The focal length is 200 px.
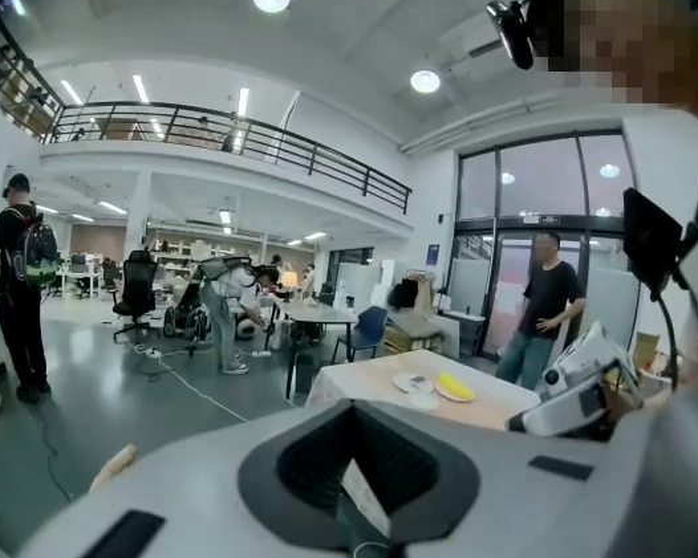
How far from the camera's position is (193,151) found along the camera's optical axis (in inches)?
90.52

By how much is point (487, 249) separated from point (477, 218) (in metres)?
0.748

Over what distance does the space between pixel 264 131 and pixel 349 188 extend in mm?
2008

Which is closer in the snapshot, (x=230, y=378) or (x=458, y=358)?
(x=230, y=378)

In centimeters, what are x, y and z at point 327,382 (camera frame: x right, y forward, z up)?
(-8.4, 68.5, -38.6)

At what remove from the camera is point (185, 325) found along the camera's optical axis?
7.438ft

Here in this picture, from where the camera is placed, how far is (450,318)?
3.552 m

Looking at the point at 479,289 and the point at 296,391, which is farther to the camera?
the point at 479,289

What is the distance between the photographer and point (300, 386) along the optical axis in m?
1.651

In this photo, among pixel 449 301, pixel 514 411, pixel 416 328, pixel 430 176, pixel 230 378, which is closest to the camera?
pixel 514 411

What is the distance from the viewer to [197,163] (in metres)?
2.433

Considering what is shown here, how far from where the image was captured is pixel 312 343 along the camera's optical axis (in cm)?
288.7

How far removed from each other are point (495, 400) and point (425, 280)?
3.706 metres

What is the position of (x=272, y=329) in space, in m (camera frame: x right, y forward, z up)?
(-1.031, 2.543, -0.666)

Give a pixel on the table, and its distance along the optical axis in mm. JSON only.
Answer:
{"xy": [362, 377], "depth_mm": 711}

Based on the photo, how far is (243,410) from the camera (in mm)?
1260

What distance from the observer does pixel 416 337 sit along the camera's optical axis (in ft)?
9.585

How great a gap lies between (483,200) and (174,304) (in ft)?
19.393
